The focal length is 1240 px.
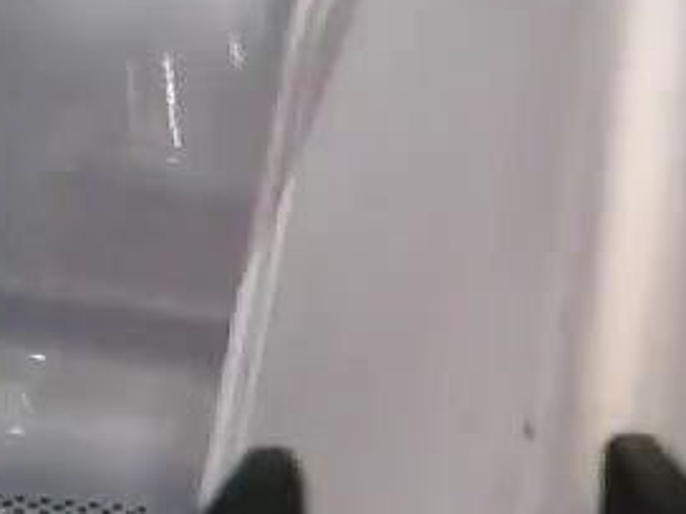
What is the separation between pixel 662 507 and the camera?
3.90 inches

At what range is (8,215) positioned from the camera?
15.37 inches

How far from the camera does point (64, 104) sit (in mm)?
375

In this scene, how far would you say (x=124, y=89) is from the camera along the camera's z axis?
375mm

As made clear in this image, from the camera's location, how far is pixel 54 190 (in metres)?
0.39

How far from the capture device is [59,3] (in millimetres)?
358

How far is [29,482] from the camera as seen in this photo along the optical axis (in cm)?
37.2

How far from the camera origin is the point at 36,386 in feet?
1.28

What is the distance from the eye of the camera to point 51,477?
37.4 centimetres
